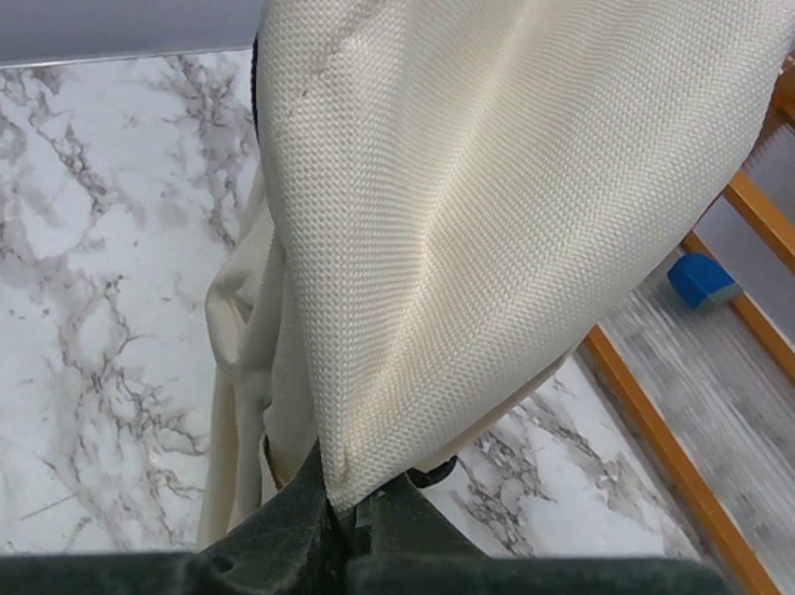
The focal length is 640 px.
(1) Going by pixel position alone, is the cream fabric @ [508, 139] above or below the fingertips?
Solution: above
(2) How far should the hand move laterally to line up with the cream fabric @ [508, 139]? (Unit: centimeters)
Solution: right by 2.7 cm
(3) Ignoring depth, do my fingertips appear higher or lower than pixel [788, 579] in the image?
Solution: higher
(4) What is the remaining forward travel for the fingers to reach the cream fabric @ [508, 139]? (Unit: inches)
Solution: approximately 0.7 in
